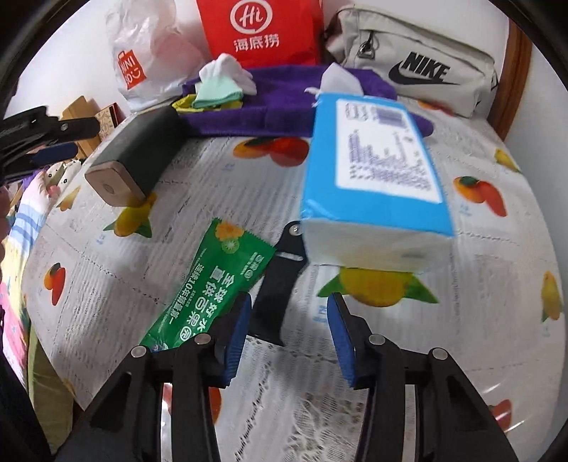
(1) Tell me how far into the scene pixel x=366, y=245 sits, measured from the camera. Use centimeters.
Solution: 11.6
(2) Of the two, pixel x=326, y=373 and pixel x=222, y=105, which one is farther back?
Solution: pixel x=222, y=105
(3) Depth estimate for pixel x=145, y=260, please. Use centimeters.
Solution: 16.4
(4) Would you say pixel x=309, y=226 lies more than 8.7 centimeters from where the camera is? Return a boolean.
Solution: true
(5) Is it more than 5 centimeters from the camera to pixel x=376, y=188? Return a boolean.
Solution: true
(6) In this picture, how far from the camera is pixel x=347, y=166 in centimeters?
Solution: 11.7
